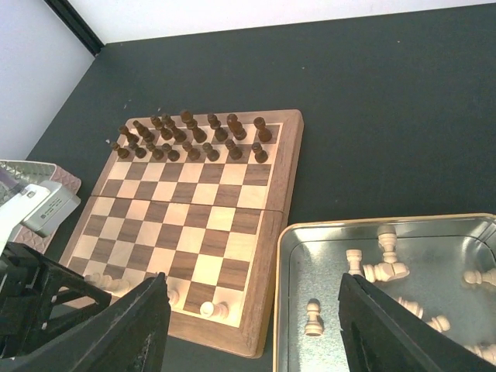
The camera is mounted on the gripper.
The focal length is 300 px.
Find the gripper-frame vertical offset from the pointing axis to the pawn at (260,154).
down by 5.0 centimetres
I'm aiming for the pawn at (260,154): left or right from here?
right
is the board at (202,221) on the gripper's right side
no
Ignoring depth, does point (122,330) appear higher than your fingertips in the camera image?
no
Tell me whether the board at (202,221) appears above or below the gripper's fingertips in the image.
above
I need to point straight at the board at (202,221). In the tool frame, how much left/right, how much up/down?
left by 5.6 centimetres and down by 11.8 centimetres
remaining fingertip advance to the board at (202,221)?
approximately 22.8 centimetres
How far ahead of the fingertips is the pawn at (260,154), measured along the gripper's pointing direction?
approximately 26.7 centimetres
